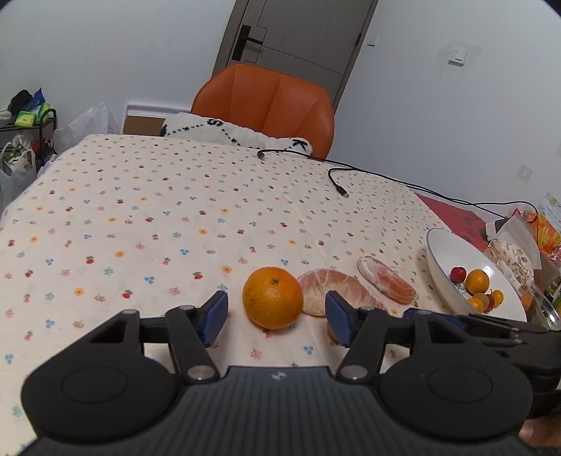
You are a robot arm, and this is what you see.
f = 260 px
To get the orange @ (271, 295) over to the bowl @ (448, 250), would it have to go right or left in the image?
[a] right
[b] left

a

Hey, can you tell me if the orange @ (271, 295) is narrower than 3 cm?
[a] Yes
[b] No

b

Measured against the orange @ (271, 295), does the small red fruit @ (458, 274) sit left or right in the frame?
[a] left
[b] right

b

